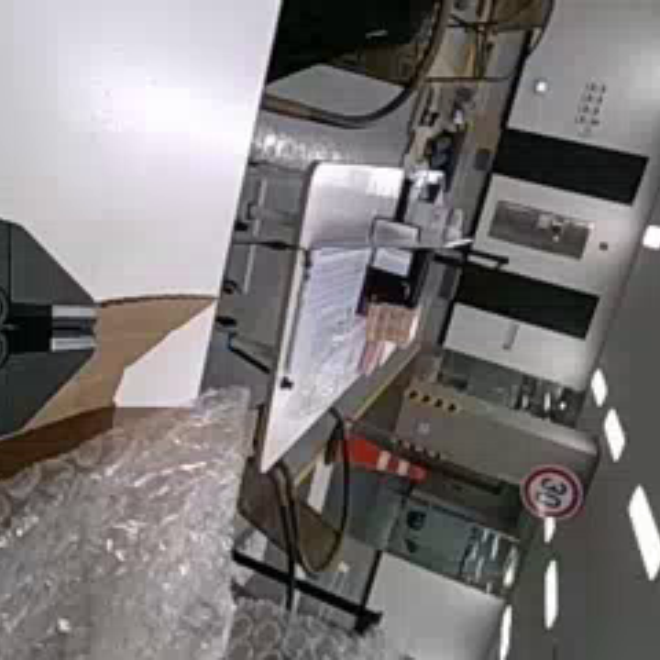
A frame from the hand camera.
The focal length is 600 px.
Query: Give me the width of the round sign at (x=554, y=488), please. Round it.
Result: ~45 centimeters.
